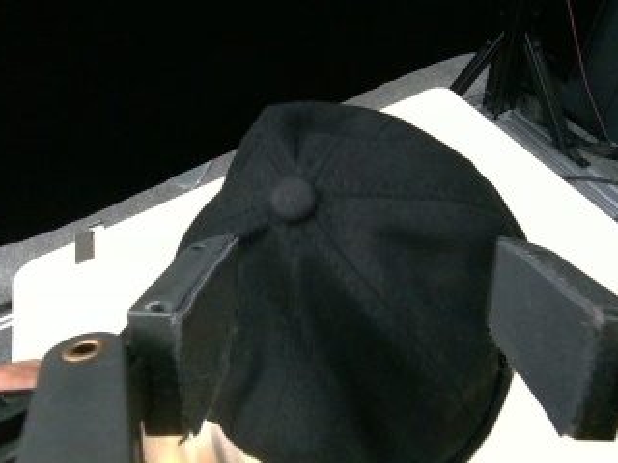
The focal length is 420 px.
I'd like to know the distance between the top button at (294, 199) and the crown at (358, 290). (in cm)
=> About 3.7 cm
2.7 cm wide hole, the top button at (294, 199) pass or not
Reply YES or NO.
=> YES
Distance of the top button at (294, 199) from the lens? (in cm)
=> About 14.3 cm
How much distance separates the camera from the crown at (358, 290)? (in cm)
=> About 14.1 cm
